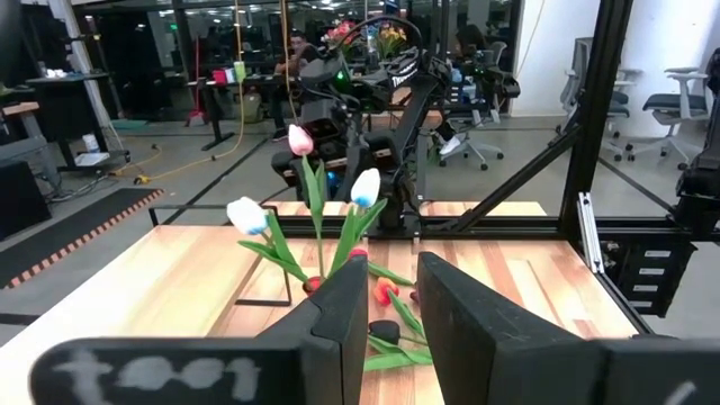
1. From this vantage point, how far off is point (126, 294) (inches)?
Point (126, 294) sits about 16.2 in away.
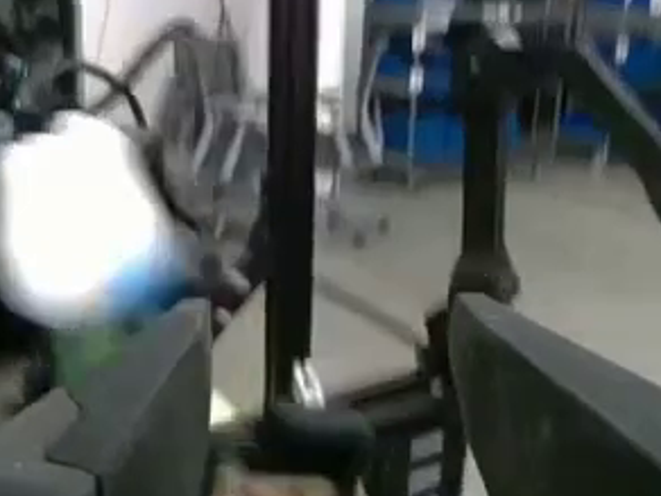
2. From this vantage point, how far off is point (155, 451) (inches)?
Point (155, 451) sits about 2.8 in away.
